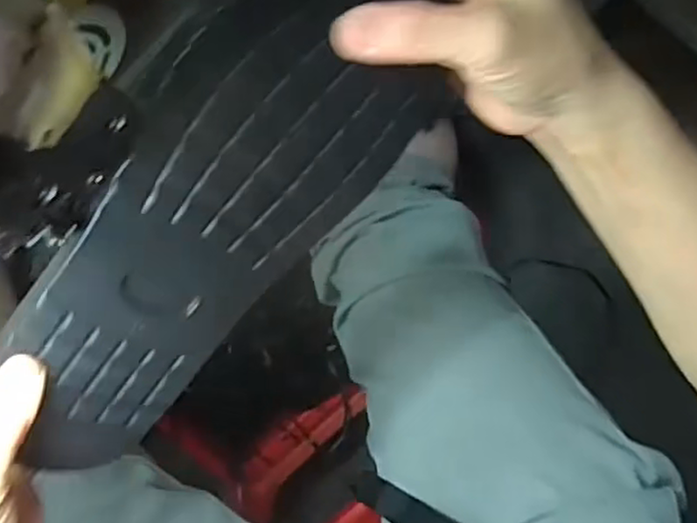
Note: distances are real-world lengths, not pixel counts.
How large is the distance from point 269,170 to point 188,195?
0.035 m

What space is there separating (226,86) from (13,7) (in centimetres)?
13.8

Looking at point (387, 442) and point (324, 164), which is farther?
point (387, 442)

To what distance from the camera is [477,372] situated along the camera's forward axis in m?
0.536

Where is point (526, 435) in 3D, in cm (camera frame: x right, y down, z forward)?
(12.0, 12.1, 51.2)

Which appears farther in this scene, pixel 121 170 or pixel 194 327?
pixel 194 327

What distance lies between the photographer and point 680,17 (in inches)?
29.42

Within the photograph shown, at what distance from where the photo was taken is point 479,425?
1.727 feet

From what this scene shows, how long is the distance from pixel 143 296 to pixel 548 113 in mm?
185

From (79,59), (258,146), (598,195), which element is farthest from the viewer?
(598,195)

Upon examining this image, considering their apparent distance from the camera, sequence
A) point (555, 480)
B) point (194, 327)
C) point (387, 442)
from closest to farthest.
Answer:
point (194, 327), point (555, 480), point (387, 442)

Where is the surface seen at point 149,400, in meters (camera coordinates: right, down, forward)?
(-0.090, 0.062, 0.300)

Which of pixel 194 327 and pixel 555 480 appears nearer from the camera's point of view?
pixel 194 327

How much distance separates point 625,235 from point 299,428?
66.7 cm

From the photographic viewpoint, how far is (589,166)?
1.037 feet

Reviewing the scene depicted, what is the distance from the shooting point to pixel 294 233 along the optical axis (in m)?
0.290

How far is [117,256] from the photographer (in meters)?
0.256

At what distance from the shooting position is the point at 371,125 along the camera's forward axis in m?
0.287

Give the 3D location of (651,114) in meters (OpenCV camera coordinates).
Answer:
(0.123, -0.062, 0.300)

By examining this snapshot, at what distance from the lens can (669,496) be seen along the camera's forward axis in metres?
0.513

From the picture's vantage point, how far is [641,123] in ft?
0.983

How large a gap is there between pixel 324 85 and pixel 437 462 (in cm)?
35.4

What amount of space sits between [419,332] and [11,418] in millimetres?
362
